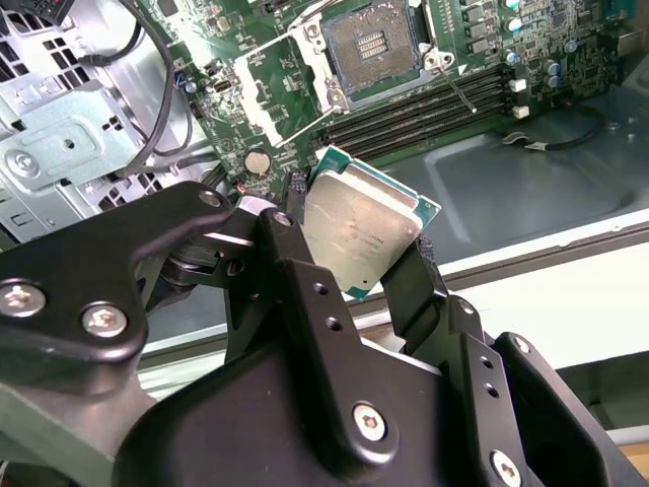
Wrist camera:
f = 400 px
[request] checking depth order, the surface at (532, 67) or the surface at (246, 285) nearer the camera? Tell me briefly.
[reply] The surface at (246, 285) is nearer the lens.
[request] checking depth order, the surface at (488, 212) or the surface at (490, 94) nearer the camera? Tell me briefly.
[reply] The surface at (488, 212) is nearer the lens.
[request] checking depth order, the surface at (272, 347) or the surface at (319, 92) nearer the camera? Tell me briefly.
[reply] The surface at (272, 347) is nearer the lens.
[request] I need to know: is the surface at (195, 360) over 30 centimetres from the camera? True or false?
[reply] False.
